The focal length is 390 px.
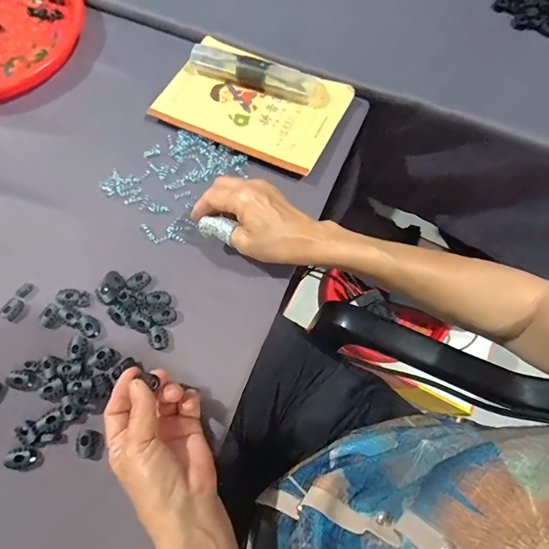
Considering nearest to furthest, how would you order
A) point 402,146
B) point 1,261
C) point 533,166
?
1. point 1,261
2. point 533,166
3. point 402,146

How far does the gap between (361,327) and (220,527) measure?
0.230 meters

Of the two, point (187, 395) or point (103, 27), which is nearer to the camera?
point (187, 395)

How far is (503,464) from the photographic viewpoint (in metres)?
0.228

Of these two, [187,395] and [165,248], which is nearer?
[187,395]

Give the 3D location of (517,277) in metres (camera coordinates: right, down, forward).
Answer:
(0.216, 0.003, 0.347)

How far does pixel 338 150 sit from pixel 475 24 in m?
0.315

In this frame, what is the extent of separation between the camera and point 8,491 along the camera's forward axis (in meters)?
0.346

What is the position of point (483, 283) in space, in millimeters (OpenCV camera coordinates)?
(185, 8, 345)

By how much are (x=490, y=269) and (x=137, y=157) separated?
1.283 feet

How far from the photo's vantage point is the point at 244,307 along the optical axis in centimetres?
39.3

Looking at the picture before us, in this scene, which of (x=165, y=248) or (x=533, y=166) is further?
(x=533, y=166)

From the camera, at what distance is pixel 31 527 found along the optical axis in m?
0.339

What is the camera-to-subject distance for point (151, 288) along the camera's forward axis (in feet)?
1.281

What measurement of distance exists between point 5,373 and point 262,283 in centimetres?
25.0

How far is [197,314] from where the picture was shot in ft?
1.267

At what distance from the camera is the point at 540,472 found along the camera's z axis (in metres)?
0.213

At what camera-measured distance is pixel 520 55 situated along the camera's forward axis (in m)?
0.568

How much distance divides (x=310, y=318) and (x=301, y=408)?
327 mm

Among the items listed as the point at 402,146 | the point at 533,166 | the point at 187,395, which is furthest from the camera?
the point at 402,146

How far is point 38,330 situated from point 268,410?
25.1 cm

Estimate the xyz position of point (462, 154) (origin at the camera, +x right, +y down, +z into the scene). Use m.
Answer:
(0.252, -0.161, 0.523)

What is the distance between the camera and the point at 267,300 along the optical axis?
39.6cm
